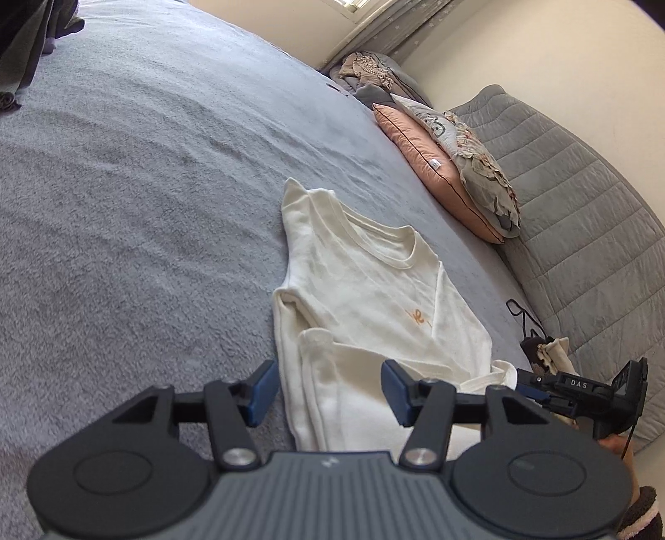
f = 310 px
(1) How far from the camera would you say the point at <337, 401> is (cm)?
Solution: 15.9 centimeters
(2) Tell me the distance between the camera and the point at <180, 155>. Answer in cm.
Solution: 22.2 centimeters
(3) From where this photo was taken, how far away is the point at <548, 250> (cm)?
Solution: 85.9 centimeters
